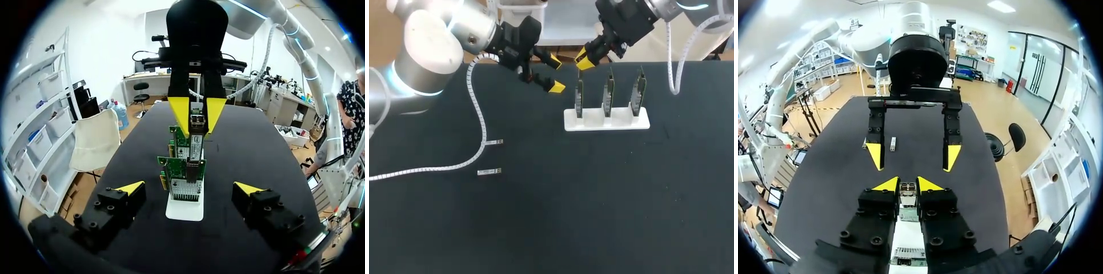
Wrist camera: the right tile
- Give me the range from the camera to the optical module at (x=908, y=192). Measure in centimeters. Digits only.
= 10.7
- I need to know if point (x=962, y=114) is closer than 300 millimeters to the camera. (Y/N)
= N
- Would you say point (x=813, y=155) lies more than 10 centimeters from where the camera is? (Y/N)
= Y
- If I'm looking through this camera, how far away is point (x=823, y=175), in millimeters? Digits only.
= 280
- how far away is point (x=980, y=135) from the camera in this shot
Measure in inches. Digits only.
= 18.0
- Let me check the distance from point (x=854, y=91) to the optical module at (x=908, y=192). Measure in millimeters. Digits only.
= 2957
